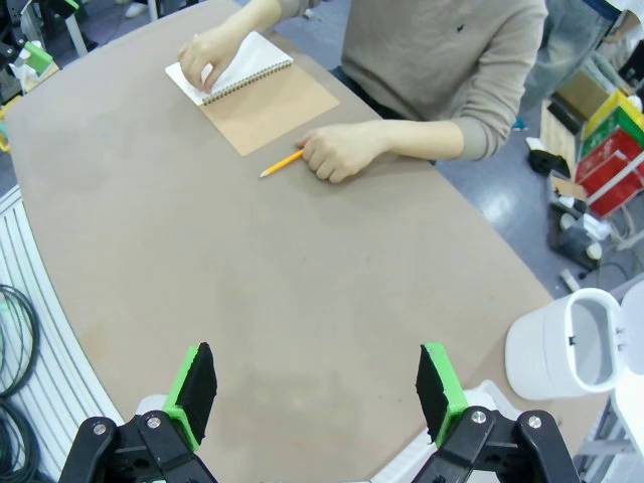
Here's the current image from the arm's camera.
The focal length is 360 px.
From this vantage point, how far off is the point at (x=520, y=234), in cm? Approximately 168.4 cm.
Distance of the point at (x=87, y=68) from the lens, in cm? Approximately 59.8 cm.
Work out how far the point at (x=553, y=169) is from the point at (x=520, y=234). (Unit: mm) Approximately 567 mm.
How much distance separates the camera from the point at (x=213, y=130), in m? Approximately 0.562 m.
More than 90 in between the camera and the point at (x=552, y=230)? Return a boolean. False
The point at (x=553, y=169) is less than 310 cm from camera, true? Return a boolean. True
